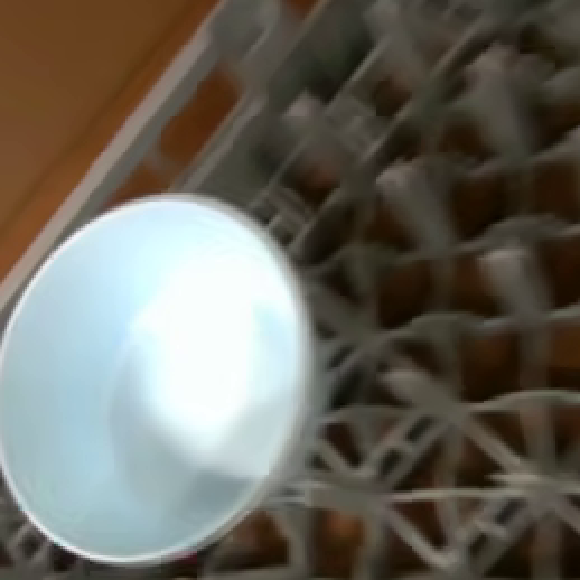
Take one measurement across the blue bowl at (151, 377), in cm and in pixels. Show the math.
True span ~ 12.1 cm
Edge pixels: (23, 510), (283, 250)
Span in pixels = sqrt((283 - 23)**2 + (510 - 250)**2) = 368 px
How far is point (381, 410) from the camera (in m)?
0.33
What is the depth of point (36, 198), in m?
0.46
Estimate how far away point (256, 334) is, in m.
0.26
